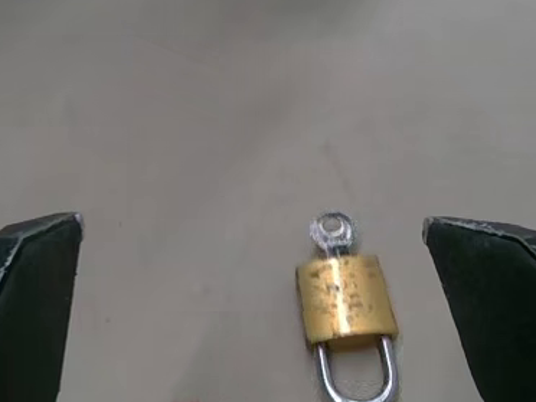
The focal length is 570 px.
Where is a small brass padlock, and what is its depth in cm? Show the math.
Position in the image: (342, 286)
Edges: (304, 326), (390, 302)
Size in the image = √((390 − 304)² + (326 − 302)²) = 89 px
Real size ≈ 2.2 cm
Distance = focal length × real size / size in the image = 570 × 2.2 / 89 = 14.1 cm
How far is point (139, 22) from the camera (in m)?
0.22
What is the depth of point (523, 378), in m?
0.07
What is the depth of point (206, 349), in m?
0.14
